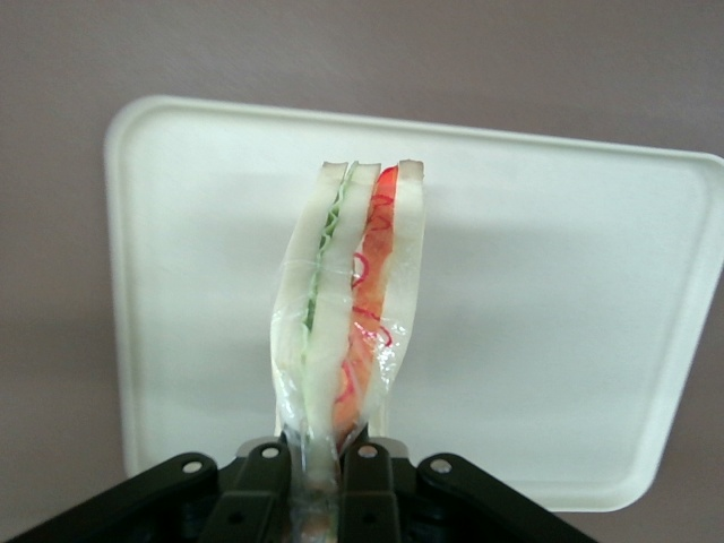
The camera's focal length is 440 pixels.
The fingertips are 0.12 meters off the table.
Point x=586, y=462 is 0.00 meters above the table.
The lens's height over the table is 0.27 meters.
